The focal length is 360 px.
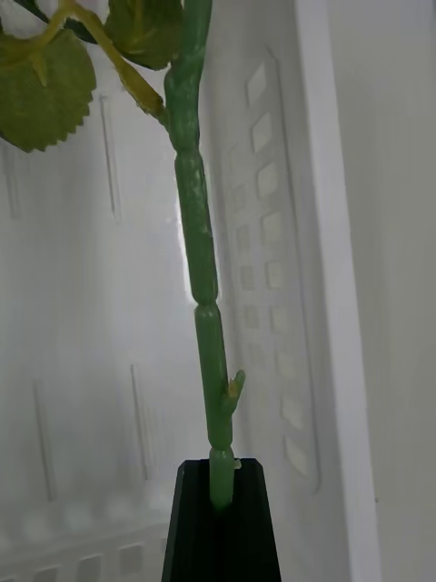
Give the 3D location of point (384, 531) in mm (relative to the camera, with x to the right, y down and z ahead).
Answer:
(139, 195, 287)

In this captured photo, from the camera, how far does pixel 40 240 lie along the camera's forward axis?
21.9 centimetres

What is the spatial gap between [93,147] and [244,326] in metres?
0.149

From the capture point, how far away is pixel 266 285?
200 mm

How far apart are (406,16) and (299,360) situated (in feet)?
0.989

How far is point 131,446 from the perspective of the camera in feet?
0.768

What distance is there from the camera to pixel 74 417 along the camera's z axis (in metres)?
0.226

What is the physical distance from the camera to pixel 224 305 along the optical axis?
24.3cm

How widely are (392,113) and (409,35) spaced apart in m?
0.066

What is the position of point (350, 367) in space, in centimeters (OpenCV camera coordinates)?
(6.0, 3.3, 15.7)

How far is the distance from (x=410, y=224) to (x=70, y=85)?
0.269 meters

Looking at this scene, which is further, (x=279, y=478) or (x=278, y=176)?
(x=279, y=478)

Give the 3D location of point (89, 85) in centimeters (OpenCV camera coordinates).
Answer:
(-7.8, -13.0, 22.2)

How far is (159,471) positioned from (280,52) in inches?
10.02

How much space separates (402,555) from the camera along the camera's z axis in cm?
29.2

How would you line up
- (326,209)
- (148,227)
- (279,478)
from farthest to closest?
1. (148,227)
2. (279,478)
3. (326,209)

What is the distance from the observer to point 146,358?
0.235 metres

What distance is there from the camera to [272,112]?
181mm

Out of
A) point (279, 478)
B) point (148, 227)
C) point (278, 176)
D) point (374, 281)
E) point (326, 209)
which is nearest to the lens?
point (326, 209)

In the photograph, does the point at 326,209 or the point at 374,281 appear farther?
the point at 374,281

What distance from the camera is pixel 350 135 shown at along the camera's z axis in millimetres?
275

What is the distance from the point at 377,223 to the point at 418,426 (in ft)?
0.564

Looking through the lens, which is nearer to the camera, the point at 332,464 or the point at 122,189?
the point at 332,464
